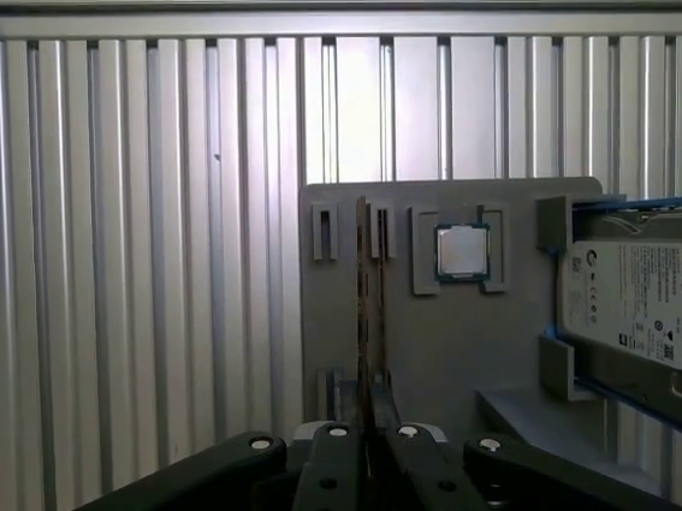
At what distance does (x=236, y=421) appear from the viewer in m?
0.323

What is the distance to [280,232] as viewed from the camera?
31.9 centimetres

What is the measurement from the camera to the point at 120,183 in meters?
0.312

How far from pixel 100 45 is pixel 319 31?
146 mm

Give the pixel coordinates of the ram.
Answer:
(363,304)

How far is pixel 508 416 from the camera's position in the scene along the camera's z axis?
28.2 cm

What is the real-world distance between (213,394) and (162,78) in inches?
8.48

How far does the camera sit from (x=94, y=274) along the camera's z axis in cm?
31.3

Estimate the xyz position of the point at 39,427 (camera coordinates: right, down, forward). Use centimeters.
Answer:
(-20.6, 11.7, 31.6)

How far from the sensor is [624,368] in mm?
257

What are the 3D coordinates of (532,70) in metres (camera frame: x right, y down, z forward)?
(0.130, -0.126, 0.324)

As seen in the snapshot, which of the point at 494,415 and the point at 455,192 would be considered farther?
the point at 455,192

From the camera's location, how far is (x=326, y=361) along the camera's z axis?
32.0 cm

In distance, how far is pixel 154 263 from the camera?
315 mm

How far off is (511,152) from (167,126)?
0.233m

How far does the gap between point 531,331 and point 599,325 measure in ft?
0.178

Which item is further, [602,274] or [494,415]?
[494,415]

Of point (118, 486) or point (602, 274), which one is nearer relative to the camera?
point (602, 274)
